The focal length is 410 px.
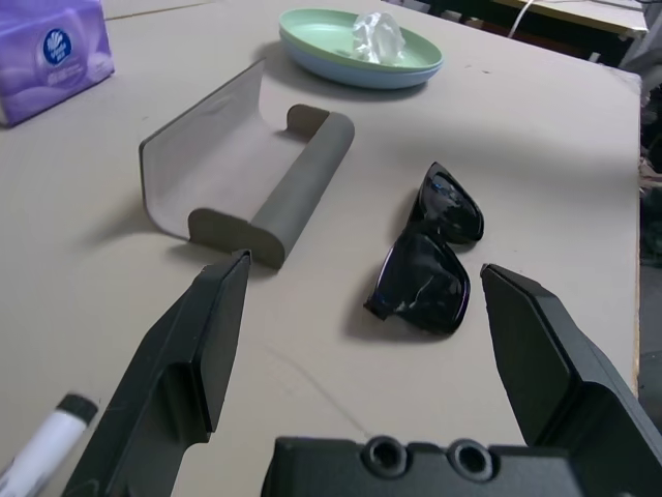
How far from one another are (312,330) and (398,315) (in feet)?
0.145

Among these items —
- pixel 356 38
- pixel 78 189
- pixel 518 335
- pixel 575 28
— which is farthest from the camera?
pixel 575 28

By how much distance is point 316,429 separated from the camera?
171 millimetres

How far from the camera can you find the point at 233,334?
0.110 metres

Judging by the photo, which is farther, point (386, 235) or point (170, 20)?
point (170, 20)

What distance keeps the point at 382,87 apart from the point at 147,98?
23.0 centimetres

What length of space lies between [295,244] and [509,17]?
1285 mm

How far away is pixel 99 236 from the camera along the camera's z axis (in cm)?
22.9

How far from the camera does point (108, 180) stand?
0.869ft

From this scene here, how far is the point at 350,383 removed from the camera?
0.188 meters

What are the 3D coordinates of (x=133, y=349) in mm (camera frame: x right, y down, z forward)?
(-89, 44, 183)

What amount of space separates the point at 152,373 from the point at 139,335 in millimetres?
127

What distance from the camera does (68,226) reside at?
0.231m

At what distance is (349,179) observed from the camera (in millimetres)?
308

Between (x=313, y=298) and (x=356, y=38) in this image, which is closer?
(x=313, y=298)

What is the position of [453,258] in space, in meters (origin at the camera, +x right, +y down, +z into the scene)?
(0.072, 0.004, 0.239)

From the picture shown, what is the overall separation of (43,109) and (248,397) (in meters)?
0.283

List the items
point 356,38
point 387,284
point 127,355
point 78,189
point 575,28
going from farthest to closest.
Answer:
point 575,28 > point 356,38 > point 78,189 > point 387,284 > point 127,355

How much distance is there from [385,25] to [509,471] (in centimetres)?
47.8

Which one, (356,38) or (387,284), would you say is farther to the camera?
(356,38)

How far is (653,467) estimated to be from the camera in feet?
0.212

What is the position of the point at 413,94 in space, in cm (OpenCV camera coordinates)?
(9.1, -17.3, 44.6)

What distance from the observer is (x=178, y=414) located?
0.270 feet
